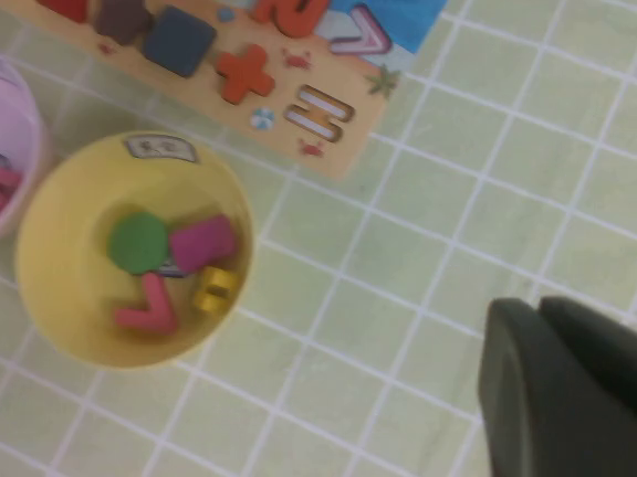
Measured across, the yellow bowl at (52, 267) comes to five inches.
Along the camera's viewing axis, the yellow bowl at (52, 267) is fourteen inches out.
